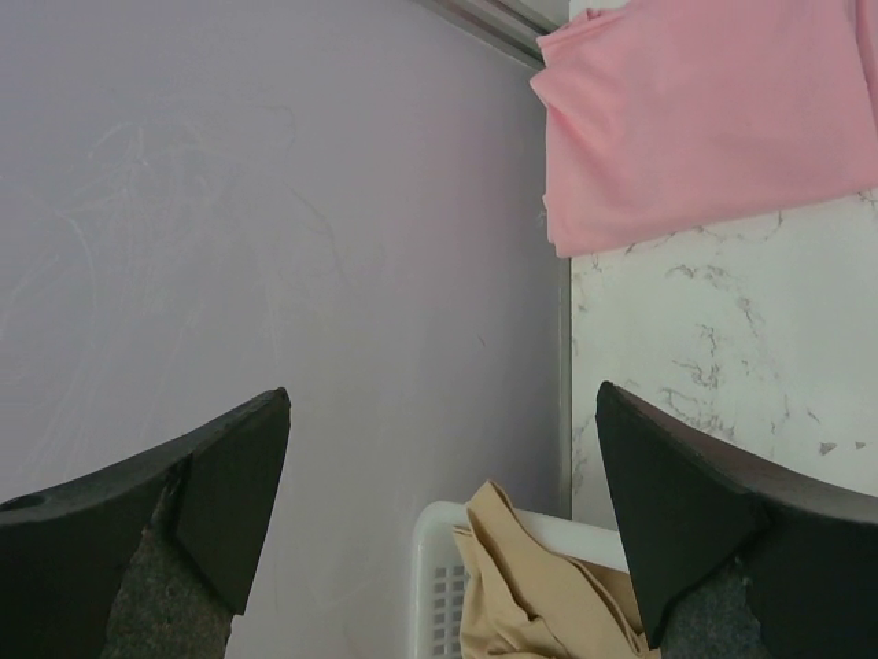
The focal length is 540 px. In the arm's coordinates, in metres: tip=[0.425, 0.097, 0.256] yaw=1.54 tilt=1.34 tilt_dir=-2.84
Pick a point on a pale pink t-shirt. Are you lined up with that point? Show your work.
Pale pink t-shirt: pixel (700, 110)
Spot straight below the gripper: (807, 439)
Gap right in the picture ≈ -0.009 m
Gap up in the picture ≈ 0.198 m
Picture right, in the arm's axes = (cos(yaw), sin(yaw)) = (cos(1.54), sin(1.54)) = (0.031, 1.000)
Picture up, in the arm's axes = (-sin(yaw), cos(yaw)) = (-1.000, 0.031)
Move = gap right × picture right + gap up × picture up = -0.009 × (0.031, 1.000) + 0.198 × (-1.000, 0.031) = (-0.198, -0.003) m
Goal = tip + move = (0.425, 0.097) + (-0.198, -0.003) = (0.227, 0.094) m
Length of the move = √((-0.198)² + (-0.003)²) = 0.198 m
Lined up (within 0.02 m)? 0.198 ≥ 0.02, so no
